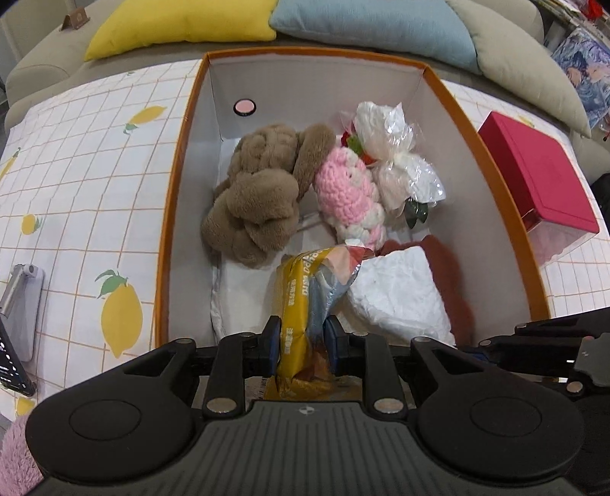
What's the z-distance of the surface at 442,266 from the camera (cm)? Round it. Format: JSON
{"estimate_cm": 21}
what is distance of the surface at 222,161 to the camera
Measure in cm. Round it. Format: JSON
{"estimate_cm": 28}
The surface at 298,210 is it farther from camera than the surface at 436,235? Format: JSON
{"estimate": false}
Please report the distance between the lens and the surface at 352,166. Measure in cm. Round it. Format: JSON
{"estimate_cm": 21}
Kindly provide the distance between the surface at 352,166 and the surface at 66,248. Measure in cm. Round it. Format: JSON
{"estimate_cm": 30}
